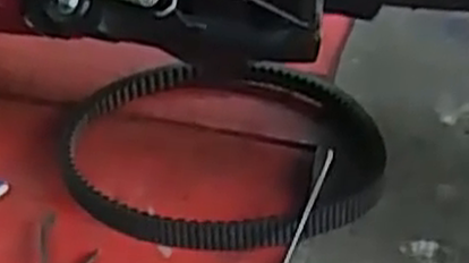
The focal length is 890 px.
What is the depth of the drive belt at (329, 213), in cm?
72.8
